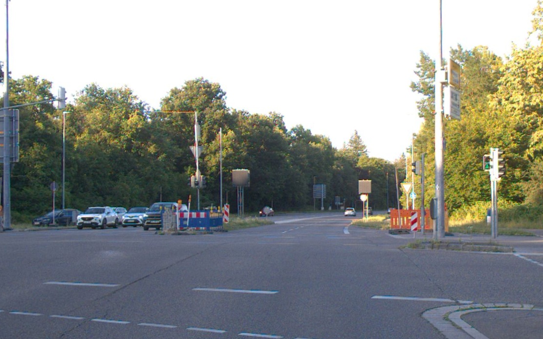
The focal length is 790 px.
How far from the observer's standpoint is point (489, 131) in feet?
193

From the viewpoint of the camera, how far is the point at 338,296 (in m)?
11.7

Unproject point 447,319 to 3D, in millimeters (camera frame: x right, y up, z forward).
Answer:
(2225, -1802, 9756)

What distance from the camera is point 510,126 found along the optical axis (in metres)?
59.7

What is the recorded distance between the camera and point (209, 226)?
38.5 m

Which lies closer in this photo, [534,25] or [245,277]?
[245,277]

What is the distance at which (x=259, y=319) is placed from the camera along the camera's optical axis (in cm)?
975

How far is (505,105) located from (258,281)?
174 ft

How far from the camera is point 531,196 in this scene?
54.1m

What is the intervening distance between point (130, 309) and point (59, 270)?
6345mm

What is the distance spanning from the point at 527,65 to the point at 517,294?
54478 millimetres

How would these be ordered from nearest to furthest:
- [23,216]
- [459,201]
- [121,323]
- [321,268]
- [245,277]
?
[121,323] < [245,277] < [321,268] < [459,201] < [23,216]

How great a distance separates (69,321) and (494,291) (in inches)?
253

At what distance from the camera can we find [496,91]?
254 feet

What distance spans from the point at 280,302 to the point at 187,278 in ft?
13.2

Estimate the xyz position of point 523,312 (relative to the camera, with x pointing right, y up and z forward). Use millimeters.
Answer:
(3329, -1800, 10184)

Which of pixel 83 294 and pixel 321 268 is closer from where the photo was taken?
pixel 83 294

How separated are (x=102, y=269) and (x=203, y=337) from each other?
345 inches

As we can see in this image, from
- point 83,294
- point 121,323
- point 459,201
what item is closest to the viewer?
point 121,323

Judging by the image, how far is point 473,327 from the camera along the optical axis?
9043mm

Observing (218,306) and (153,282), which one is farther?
(153,282)

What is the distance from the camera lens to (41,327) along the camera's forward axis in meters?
9.39

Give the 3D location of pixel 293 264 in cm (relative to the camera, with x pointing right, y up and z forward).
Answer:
(49, -198, 1708)
